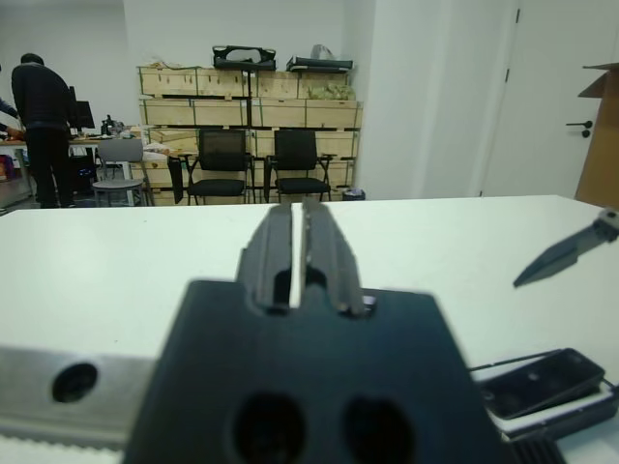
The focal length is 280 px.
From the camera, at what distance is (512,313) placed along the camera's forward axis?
30.8 cm

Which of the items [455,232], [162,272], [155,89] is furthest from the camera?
[155,89]

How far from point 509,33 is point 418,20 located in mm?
833

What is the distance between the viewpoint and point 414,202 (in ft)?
2.267

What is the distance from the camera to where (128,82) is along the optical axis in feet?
11.052

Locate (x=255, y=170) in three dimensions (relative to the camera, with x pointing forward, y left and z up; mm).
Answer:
(3094, 427, 688)

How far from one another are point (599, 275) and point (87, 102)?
4336mm

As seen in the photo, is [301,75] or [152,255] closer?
[152,255]

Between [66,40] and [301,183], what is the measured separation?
10.354ft

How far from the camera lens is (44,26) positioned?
3040mm

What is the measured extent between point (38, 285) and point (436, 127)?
3273 millimetres

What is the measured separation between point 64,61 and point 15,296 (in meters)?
4.241

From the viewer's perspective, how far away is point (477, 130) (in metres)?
2.843

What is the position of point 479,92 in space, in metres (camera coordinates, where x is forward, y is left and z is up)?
(2.713, -1.765, 1.359)

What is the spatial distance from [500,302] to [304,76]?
3309mm

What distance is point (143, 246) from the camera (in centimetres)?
44.8

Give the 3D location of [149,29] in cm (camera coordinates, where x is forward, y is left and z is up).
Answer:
(293.3, 151.6, 213.1)

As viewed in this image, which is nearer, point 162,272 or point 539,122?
point 162,272

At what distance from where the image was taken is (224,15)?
297.6cm

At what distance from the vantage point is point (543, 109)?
2.234 meters

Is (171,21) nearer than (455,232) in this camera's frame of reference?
No

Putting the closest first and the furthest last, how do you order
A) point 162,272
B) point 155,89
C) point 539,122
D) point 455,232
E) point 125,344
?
point 125,344, point 162,272, point 455,232, point 539,122, point 155,89

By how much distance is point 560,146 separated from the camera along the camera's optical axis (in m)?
2.119
